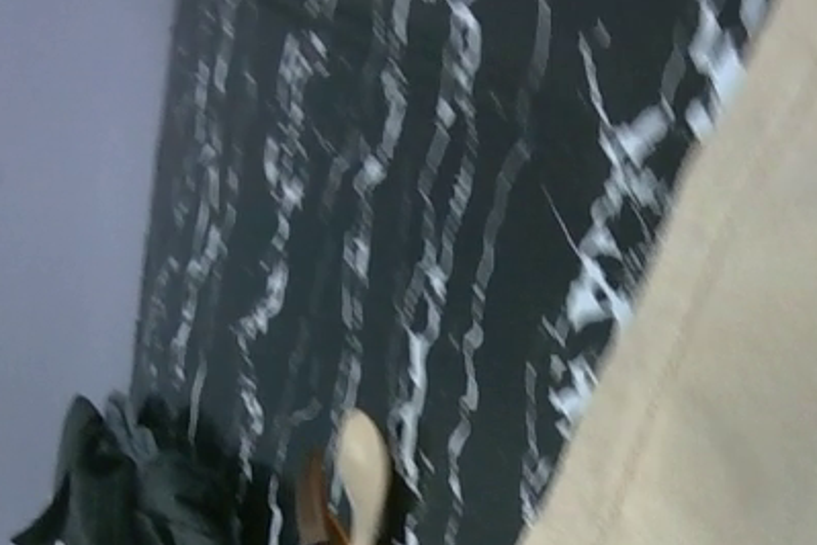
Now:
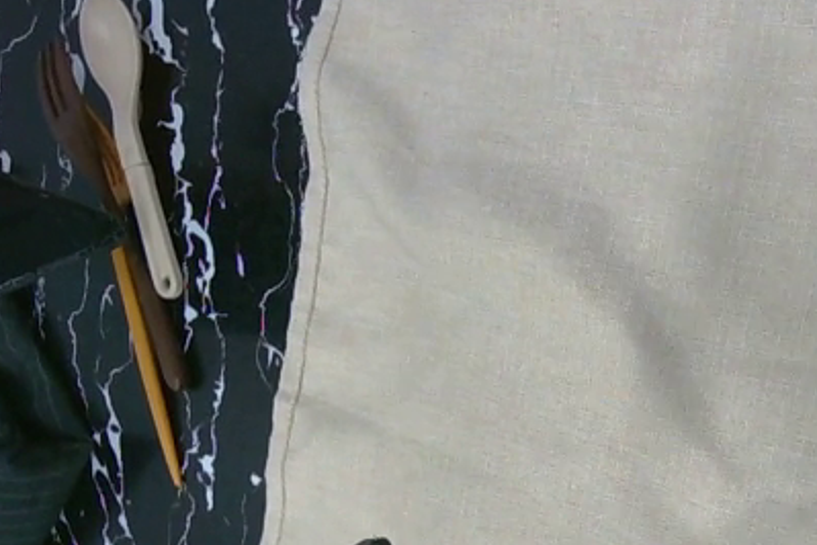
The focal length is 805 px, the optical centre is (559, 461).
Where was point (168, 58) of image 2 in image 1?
[412, 485]
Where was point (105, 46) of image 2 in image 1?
[358, 466]
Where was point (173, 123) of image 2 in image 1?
out of view
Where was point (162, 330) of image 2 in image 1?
out of view
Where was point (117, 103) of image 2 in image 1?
[359, 522]
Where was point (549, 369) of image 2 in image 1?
out of view
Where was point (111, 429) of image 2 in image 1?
out of view
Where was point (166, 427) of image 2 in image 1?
out of view
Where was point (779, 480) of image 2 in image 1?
out of view
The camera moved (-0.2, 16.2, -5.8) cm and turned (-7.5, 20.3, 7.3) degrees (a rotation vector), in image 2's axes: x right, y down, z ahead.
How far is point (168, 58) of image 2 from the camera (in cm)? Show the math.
Match in image 1: (412, 485)
Lens distortion: small
Without the rotation = (412, 485) rotated by (7.5, -20.3, -7.3) degrees = (79, 416)
Disparity in y = 416 - 58 = 358 px
Pixels from centre = 416 - 461 = -45 px
Depth = (focal length × move down - pixels from centre × move ahead) / disparity = (805 × 16.2 - (-45) × (-5.8)) / 358 = (13041 - 261) / 358 = 12780 / 358 = 35.7 cm
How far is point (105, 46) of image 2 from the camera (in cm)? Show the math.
Match in image 1: (358, 466)
Lens distortion: small
Without the rotation = (358, 466) rotated by (7.5, -20.3, -7.3) degrees = (3, 402)
Disparity in y = 402 - 46 = 356 px
Pixels from centre = 402 - 461 = -59 px
Depth = (focal length × move down - pixels from centre × move ahead) / disparity = (805 × 16.2 - (-59) × (-5.8)) / 356 = (13041 - 342.2) / 356 = 12698.8 / 356 = 35.7 cm
